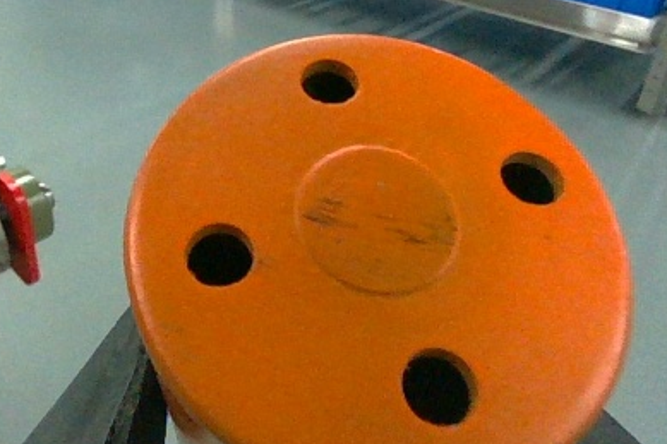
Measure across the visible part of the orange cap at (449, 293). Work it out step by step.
Real span ~ 4.9 cm
Opposite edges: (134, 188), (625, 352)
Span in pixels = sqrt((625 - 134)**2 + (352 - 188)**2) = 518 px
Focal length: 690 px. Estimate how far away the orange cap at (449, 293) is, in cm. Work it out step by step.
Distance = focal length * real span / span in pixels = 690 * 4.9 / 518 = 6.5 cm
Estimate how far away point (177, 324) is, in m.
0.065
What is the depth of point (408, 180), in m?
0.065
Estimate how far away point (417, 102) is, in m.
0.068
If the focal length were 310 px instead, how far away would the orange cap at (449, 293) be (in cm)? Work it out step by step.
Distance = focal length * real span / span in pixels = 310 * 4.9 / 518 = 2.9 cm
